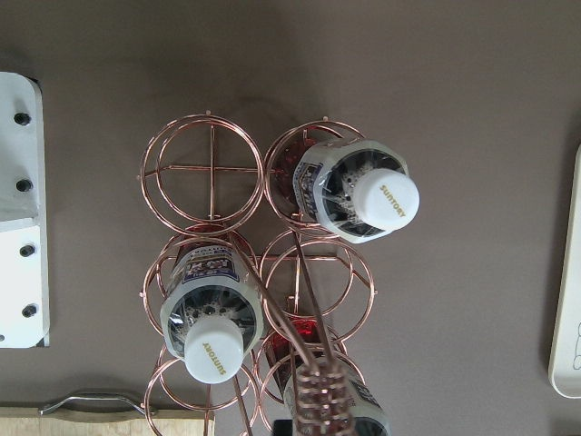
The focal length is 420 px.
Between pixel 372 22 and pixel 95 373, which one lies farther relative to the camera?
pixel 95 373

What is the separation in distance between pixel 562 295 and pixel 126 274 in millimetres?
467

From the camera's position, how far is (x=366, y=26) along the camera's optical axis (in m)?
0.403

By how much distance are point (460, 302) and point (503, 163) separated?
154 mm

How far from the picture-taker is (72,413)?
431 millimetres

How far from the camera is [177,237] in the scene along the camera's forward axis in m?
0.416

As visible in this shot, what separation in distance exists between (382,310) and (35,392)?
37.1 centimetres

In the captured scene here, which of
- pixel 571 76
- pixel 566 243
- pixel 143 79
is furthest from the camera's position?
pixel 566 243

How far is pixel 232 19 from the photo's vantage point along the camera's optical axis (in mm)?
390

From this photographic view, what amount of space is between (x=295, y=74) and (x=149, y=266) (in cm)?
23.6

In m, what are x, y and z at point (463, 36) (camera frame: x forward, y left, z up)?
(0.413, -0.169, 0.180)

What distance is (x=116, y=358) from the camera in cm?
43.5

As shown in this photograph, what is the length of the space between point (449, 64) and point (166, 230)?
0.324 metres

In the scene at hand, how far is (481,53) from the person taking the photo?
16.44 inches

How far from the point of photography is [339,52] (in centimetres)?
40.4

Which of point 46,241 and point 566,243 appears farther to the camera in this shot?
point 566,243

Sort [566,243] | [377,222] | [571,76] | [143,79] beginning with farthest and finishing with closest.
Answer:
[566,243]
[571,76]
[143,79]
[377,222]

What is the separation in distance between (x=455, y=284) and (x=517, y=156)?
149 millimetres

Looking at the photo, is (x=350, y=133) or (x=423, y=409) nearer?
(x=350, y=133)

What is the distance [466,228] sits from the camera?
1.467 feet

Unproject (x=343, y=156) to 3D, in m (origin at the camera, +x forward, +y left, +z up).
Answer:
(0.263, -0.033, 0.040)

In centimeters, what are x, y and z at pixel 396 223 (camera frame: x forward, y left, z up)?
(23.8, -5.9, -0.2)

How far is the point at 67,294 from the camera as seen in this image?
1.374 ft
